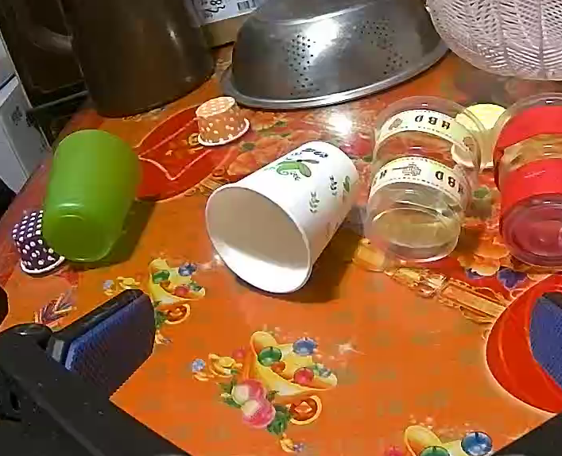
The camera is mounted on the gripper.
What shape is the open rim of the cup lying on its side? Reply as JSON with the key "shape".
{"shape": "round"}

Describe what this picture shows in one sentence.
A gripper reaches over a table with an orange patterned cover, on which are a white cup lying on its side, a green cup, dotted cupcake liners, clear containers with bands and a metal colander.

Depth comparison between the point at [0, 366] and the point at [186, 427]: which is farther?
The point at [186, 427].

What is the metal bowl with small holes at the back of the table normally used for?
Draining or rinsing food

Can you tell how far the green cup located at [90, 194] is from the camera? No need to be exact.
Roughly 410 millimeters.

How far does the worktop located at [393, 339] lie from the point of view of this shot? No need to be exact.
Roughly 306 millimeters.

